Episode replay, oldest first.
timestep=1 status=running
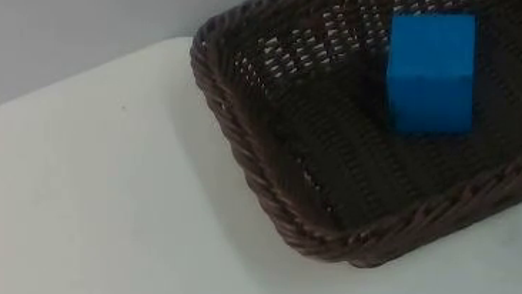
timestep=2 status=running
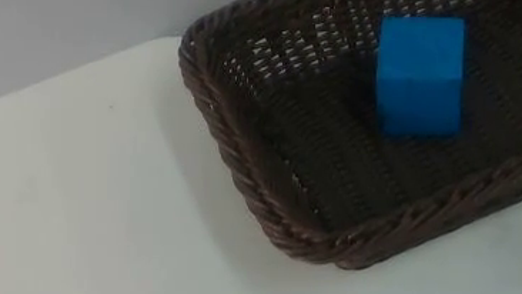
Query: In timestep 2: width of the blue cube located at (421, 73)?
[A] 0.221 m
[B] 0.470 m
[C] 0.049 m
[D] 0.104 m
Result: [C] 0.049 m
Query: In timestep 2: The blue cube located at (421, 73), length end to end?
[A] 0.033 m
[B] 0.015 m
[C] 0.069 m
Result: [C] 0.069 m
